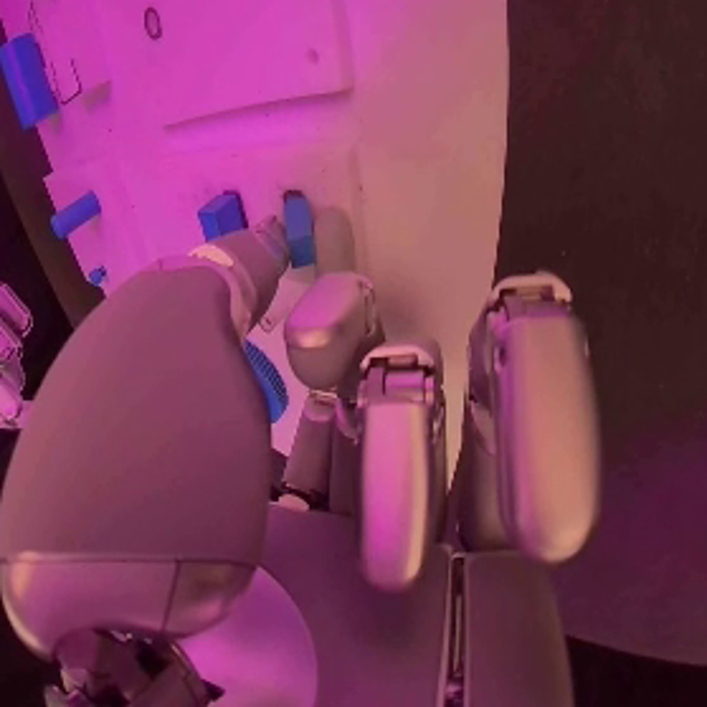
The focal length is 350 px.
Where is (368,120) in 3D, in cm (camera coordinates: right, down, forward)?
(0.8, -6.5, 11.1)

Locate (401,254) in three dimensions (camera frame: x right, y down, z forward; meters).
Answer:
(0.020, -0.032, 0.139)

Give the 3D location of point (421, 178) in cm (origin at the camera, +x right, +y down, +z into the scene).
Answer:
(2.6, -4.9, 11.6)

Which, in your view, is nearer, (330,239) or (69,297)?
(330,239)

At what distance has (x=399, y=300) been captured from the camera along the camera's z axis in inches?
6.02

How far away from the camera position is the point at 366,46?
95 mm

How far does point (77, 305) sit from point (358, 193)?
0.547 metres

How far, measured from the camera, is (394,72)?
9.8 cm

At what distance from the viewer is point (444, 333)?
151 mm

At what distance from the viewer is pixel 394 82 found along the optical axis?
10.0cm

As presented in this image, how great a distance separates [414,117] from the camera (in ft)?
0.343

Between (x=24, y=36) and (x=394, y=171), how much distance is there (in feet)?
0.931

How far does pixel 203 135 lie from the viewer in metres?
0.143

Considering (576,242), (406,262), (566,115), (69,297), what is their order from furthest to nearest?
(69,297), (406,262), (576,242), (566,115)

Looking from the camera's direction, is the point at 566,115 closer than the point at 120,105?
Yes

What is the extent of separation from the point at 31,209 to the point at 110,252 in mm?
307

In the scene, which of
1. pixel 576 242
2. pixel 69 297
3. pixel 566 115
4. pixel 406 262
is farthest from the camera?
pixel 69 297

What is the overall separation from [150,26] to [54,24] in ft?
0.279

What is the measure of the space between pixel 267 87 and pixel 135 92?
101mm

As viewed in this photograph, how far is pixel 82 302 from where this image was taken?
41.4cm

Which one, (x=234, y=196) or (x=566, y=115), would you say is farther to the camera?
(x=234, y=196)

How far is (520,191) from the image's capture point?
0.346ft

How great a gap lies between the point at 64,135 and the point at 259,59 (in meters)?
0.232
